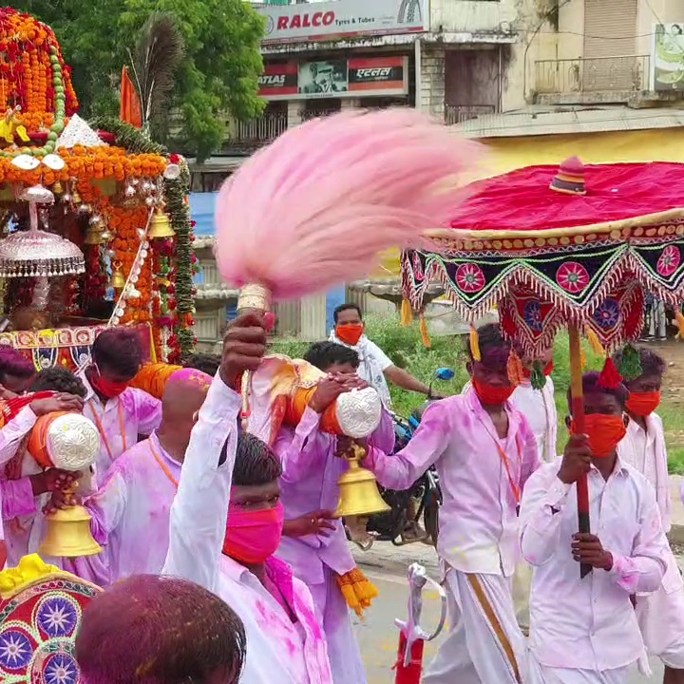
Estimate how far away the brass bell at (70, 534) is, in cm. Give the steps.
Opposite edges: (39, 549), (102, 549)
Actual size ≈ 23.6 cm
Size in pixels = 102 − 39 = 63 px
Focal length ≈ 1380 px
Depth = focal length × actual size / size in pixels = 1380 × 23.6 / 63 = 517.0 cm
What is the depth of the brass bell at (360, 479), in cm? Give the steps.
Opposite edges: (355, 444), (355, 516)
Actual size ≈ 30.1 cm
Size in pixels = 516 − 444 = 72 px
Depth = focal length × actual size / size in pixels = 1380 × 30.1 / 72 = 576.9 cm
